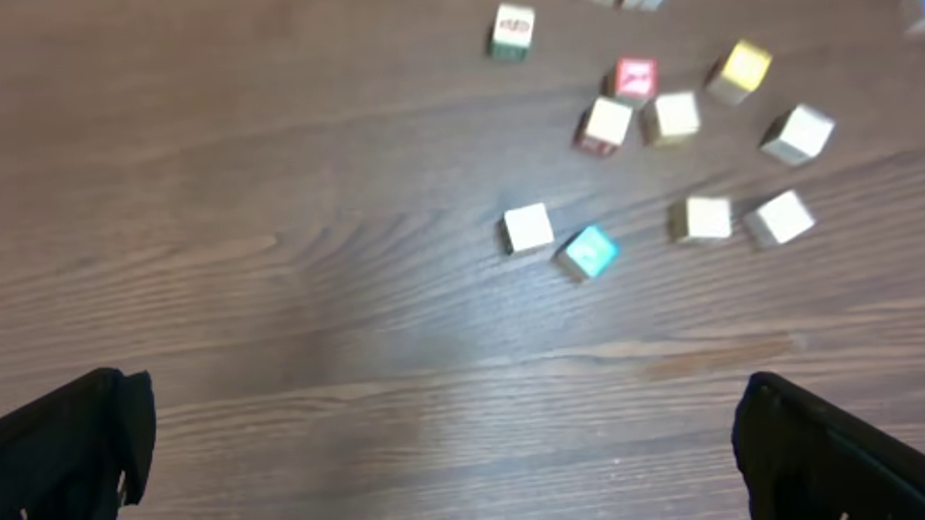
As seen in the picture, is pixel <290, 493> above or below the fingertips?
Pixel <290, 493> appears below the fingertips in the picture.

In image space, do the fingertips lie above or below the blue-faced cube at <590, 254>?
In the photo, the fingertips are below the blue-faced cube at <590, 254>.

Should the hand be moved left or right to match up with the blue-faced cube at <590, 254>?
Right, judging by the image.

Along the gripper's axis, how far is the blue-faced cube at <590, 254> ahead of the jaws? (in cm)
Approx. 30.9 cm.

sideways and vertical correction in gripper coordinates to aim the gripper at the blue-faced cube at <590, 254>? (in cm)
Move the gripper 12.7 cm right and 16.3 cm down.

